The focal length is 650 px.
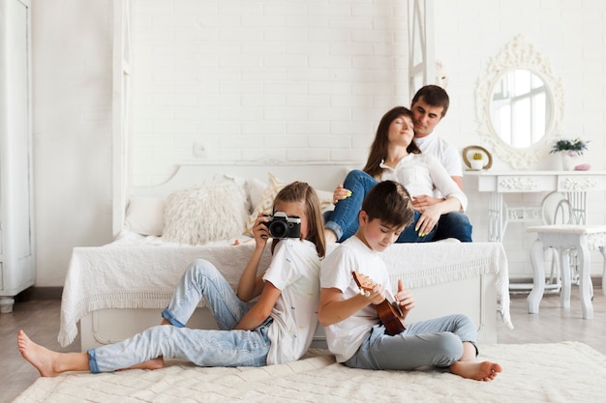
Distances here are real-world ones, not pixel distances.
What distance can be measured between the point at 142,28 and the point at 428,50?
1.72m

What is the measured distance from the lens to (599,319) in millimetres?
3203

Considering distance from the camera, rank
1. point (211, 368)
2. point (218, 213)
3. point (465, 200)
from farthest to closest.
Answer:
point (218, 213)
point (465, 200)
point (211, 368)

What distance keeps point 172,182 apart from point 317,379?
7.06 ft

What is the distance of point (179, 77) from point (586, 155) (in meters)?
2.69

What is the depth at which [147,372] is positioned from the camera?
6.90 ft

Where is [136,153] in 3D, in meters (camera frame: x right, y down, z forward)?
(-1.01, -0.29, 3.97)

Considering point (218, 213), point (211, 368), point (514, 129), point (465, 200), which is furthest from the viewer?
point (514, 129)

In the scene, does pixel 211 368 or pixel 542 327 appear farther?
pixel 542 327

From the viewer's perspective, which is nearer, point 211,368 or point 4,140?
point 211,368

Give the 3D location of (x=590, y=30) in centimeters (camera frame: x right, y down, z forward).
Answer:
(190, -113, 432)

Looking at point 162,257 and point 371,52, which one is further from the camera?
point 371,52

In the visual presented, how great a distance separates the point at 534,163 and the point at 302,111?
1579mm

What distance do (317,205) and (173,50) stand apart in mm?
2059

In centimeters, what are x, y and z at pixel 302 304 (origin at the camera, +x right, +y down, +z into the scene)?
(0, 35, 222)

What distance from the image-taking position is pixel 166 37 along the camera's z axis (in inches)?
157

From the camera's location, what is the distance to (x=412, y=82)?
4.00m

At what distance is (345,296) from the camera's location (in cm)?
215

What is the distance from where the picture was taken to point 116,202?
352 cm

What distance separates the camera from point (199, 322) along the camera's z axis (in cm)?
241

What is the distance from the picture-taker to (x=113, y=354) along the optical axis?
80.7 inches

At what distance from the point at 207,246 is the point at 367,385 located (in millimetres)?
833

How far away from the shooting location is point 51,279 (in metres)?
3.91
